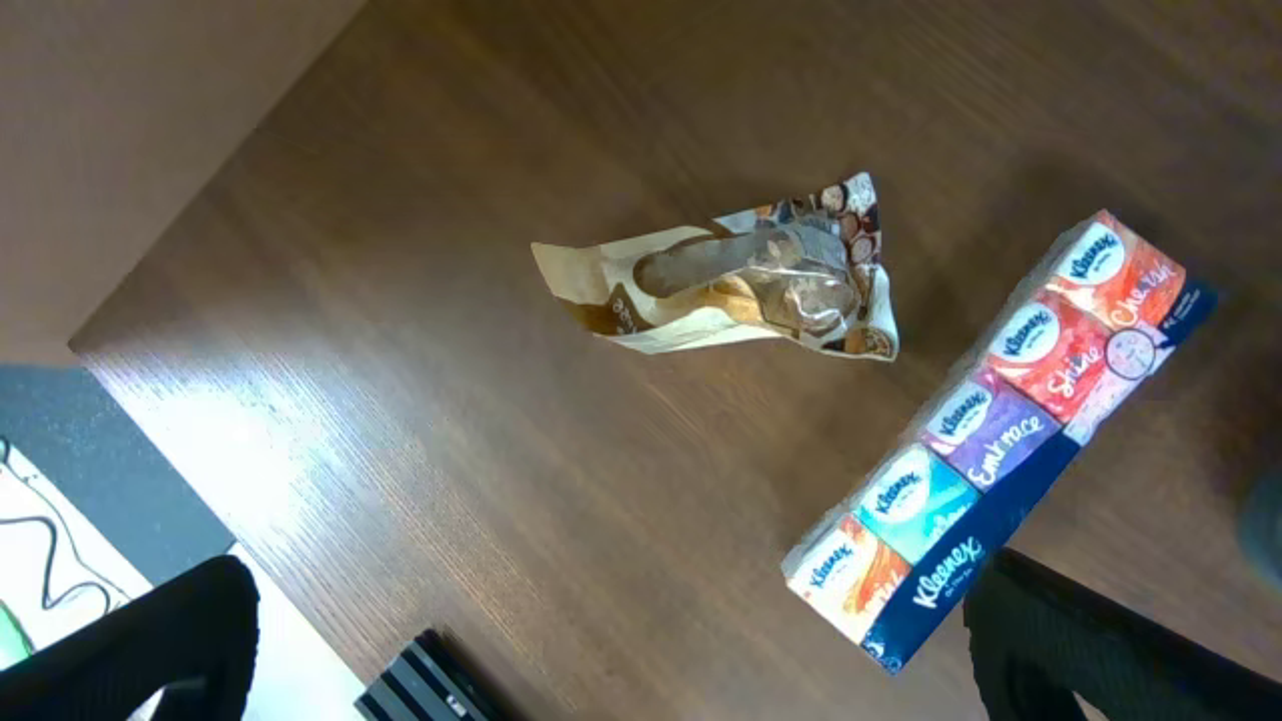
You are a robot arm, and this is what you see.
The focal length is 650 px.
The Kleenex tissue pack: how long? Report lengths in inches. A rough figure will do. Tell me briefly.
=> I'd guess 10 inches.
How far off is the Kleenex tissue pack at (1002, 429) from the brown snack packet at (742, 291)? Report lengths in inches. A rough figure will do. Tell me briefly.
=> My estimate is 6 inches.
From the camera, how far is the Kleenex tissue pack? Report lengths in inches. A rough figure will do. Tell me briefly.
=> Depth: 13 inches.
